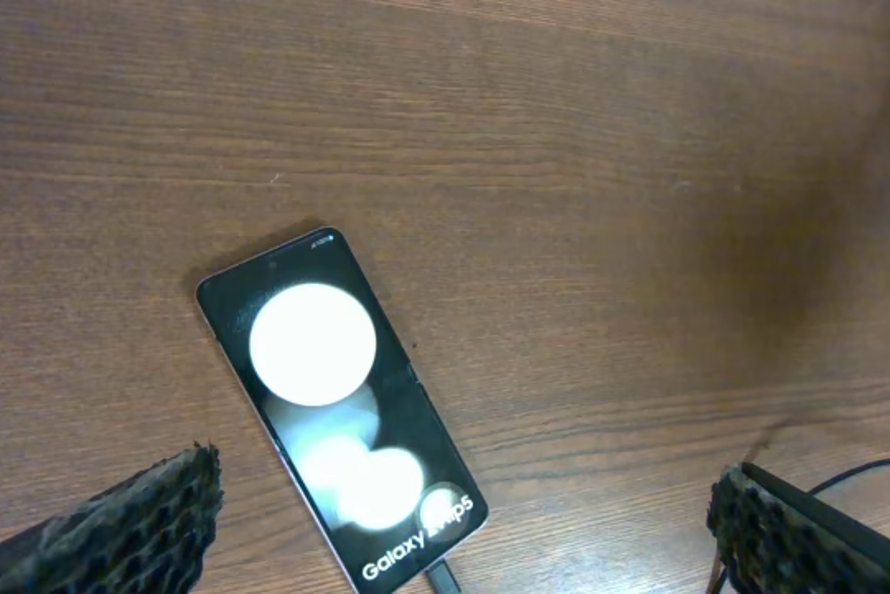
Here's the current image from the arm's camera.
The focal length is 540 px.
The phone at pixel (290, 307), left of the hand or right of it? Left, as far as I can tell.
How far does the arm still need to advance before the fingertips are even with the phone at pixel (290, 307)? 0.148m ahead.
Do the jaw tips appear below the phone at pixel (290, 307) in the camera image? Yes.
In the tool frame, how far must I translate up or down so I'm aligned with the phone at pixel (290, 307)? It's 0.040m down in the gripper's frame.
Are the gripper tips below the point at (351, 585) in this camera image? No.
